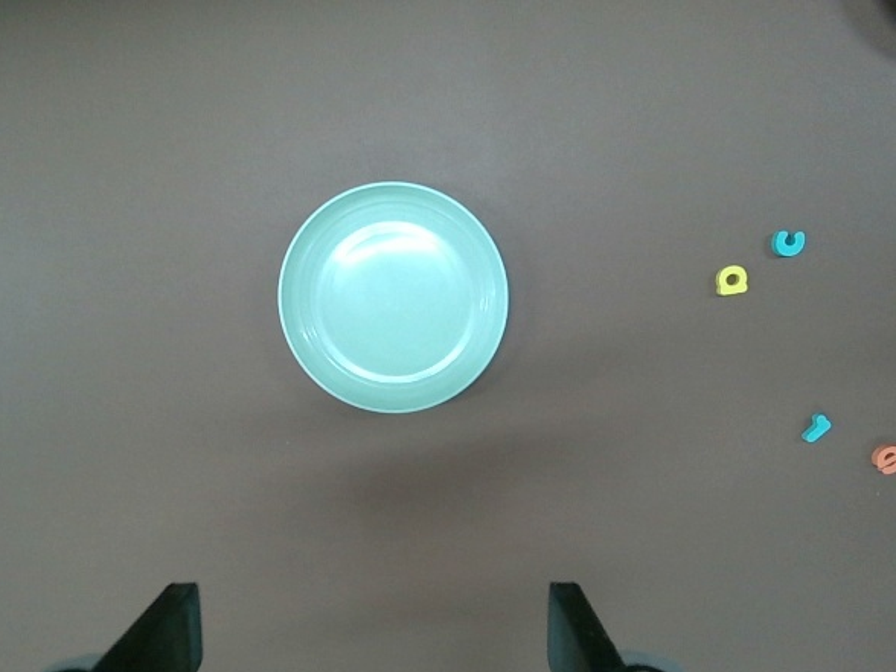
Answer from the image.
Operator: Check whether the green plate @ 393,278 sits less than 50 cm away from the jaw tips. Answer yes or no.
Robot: Yes
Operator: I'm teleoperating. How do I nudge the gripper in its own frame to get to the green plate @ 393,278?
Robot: Left by 0.7 cm, up by 11.4 cm and forward by 37.0 cm
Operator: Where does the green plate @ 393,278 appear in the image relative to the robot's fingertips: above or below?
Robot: Above
